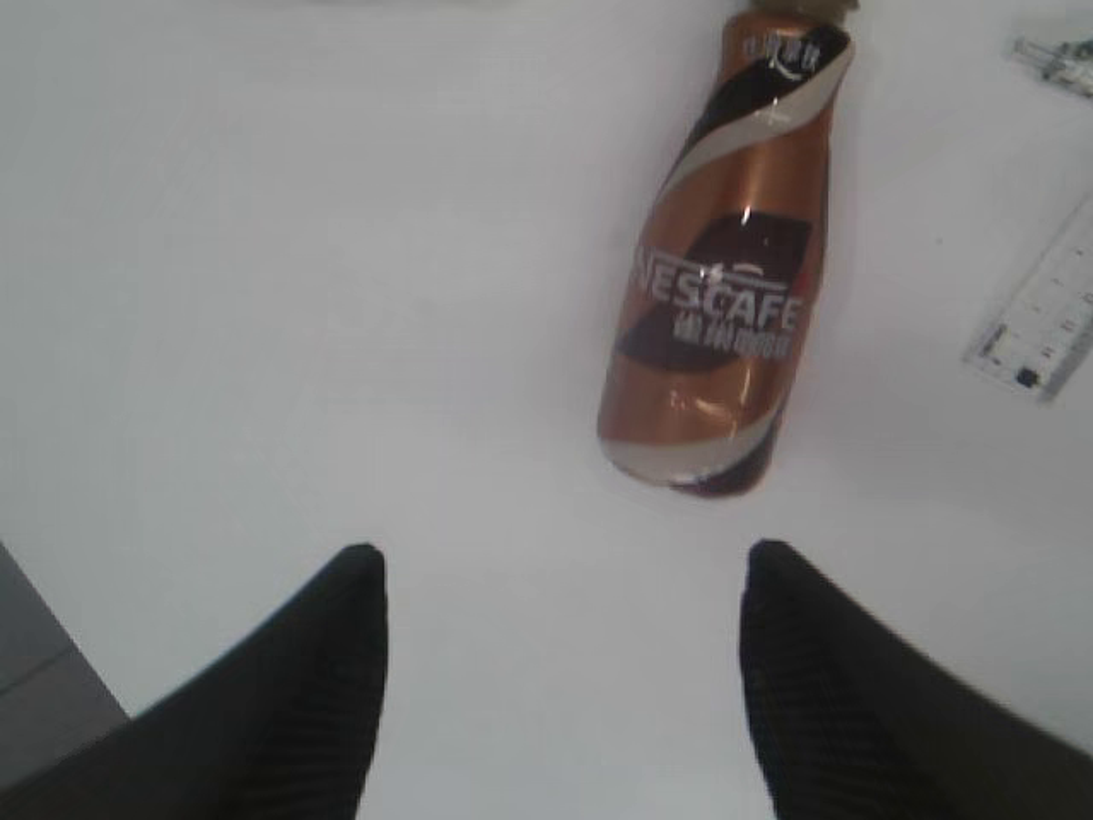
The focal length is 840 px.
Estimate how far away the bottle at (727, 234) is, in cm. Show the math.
Actual span ~ 5.2 cm
Opposite edges: (649, 215), (821, 258)
Span in the image = sqrt((821 - 649)**2 + (258 - 215)**2) = 177 px
Depth = focal length * actual span / span in the image = 840 * 5.2 / 177 = 24.7 cm
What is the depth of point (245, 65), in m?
0.332
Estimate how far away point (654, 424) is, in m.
0.253
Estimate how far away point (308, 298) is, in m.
0.348
